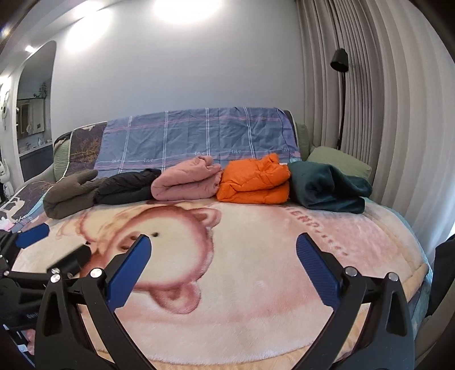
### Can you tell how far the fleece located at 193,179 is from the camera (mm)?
548 mm

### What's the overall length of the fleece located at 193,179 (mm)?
218 mm

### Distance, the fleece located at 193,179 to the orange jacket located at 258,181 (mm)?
201 mm

